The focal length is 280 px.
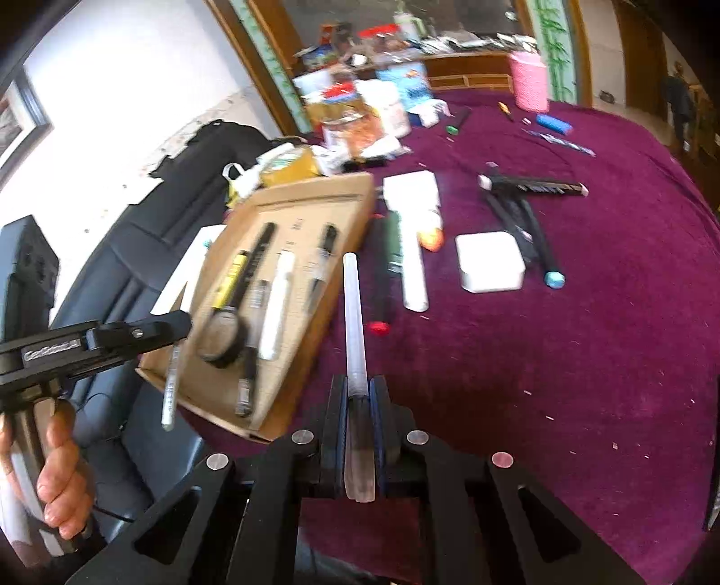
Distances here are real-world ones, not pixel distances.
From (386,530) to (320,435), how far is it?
0.401 ft

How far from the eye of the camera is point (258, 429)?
16.2cm

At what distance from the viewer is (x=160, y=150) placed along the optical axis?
1.024 m

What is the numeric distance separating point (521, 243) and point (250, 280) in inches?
11.23

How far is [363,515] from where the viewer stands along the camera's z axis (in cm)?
14.8

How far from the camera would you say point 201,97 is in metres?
1.104

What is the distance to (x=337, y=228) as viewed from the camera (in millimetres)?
310

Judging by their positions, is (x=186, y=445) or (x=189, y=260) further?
(x=186, y=445)

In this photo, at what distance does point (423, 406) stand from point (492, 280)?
114 millimetres

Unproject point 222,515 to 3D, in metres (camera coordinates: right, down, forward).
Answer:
(-0.033, 0.051, 0.049)

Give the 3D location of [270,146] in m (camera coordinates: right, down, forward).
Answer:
(-0.508, -0.977, 1.381)

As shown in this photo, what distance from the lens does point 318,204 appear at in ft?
1.196

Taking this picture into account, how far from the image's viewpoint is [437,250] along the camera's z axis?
0.850 ft

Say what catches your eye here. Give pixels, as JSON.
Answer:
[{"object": "clear tube", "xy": [354, 305]}]

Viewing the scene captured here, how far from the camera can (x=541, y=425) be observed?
0.469ft

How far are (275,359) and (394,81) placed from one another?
550 mm

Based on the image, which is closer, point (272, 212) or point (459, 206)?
point (459, 206)

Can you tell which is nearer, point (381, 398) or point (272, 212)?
point (381, 398)
